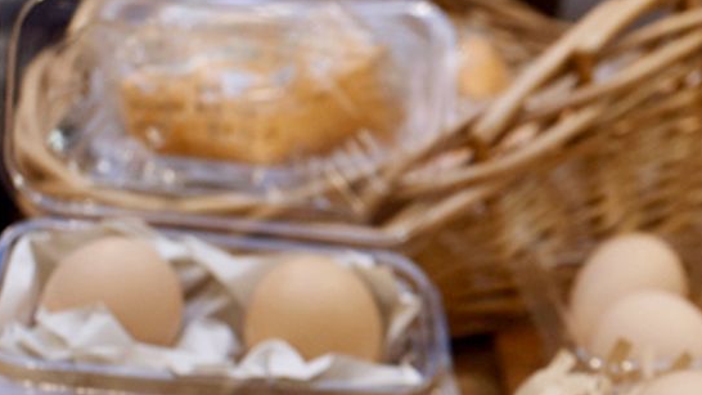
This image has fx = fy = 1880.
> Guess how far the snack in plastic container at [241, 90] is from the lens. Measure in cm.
59.8cm or so.
